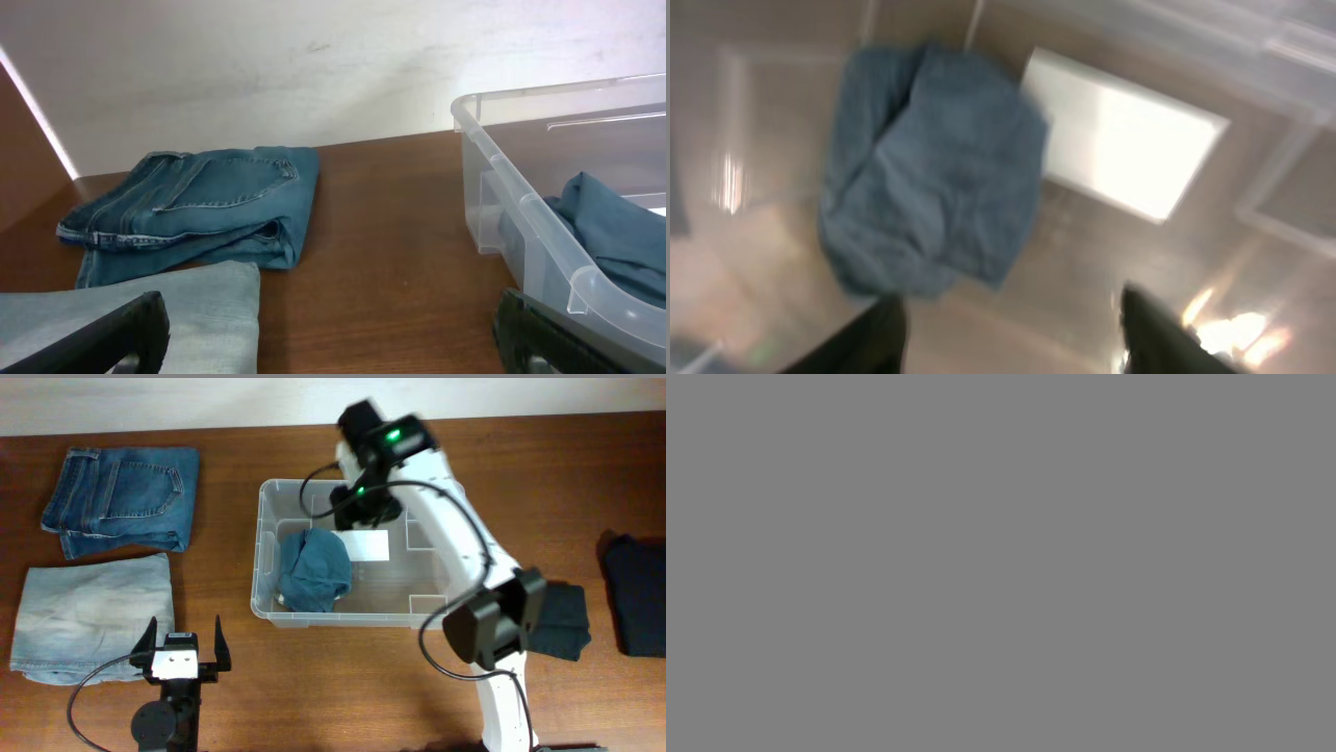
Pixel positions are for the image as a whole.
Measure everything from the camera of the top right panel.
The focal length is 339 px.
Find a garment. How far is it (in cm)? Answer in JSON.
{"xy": [930, 165], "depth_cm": 20.4}
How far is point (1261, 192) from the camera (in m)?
0.223
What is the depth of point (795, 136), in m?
0.294
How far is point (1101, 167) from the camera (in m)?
0.242
